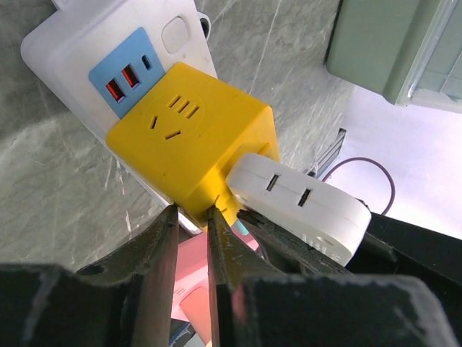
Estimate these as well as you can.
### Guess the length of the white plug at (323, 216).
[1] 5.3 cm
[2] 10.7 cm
[1] 5.3 cm

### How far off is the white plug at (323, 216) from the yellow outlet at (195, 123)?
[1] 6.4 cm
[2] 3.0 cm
[1] 6.4 cm

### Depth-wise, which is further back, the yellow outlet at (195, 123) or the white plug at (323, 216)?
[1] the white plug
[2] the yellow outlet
[2] the yellow outlet

